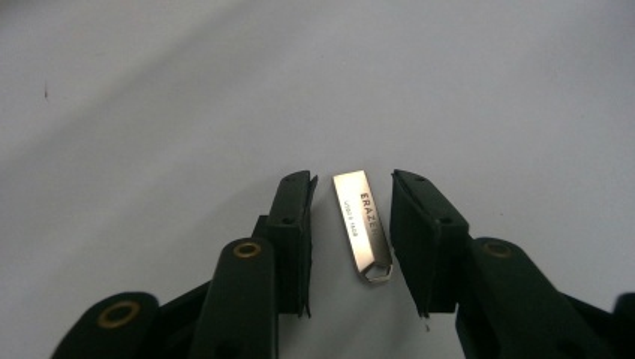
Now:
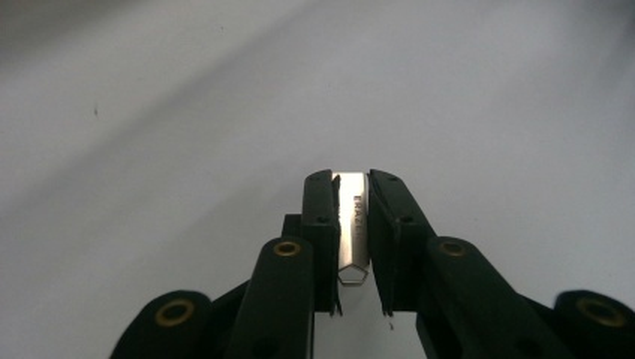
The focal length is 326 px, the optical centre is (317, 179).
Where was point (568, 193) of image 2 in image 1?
[616, 181]
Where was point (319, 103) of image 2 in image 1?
[311, 78]
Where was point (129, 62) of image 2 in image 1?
[87, 35]
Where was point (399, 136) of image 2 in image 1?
[406, 115]
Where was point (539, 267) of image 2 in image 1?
[582, 272]
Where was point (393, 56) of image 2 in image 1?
[399, 20]
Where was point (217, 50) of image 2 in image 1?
[191, 18]
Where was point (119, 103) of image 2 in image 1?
[74, 84]
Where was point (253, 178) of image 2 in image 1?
[231, 169]
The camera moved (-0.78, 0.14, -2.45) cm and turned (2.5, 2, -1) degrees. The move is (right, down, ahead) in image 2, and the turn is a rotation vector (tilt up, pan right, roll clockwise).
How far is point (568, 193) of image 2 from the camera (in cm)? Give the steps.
In image 1: (616, 181)
Lens distortion: small
Corrected for the turn = (616, 181) rotated by (-2.5, -2, 1) degrees = (596, 200)
Parallax in x = 596 − 568 = 28 px
Pixels from centre = 596 − 317 = 279 px
Depth = (focal length × move right − pixels from centre × move ahead) / parallax = (326 × (-0.78) − 279 × (-2.45)) / 28 = (-254.28 − (-683.55)) / 28 = 429.27 / 28 = 15.3 cm
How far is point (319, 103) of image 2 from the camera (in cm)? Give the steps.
In image 1: (311, 78)
Lens distortion: small
Corrected for the turn = (311, 78) rotated by (-2.5, -2, 1) degrees = (301, 93)
Parallax in x = 301 − 319 = -18 px
Pixels from centre = 301 − 317 = -16 px
Depth = (focal length × move right − pixels from centre × move ahead) / parallax = (326 × (-0.78) − (-16) × (-2.45)) / (-18) = (-254.28 − 39.2) / (-18) = -293.48 / (-18) = 16.3 cm
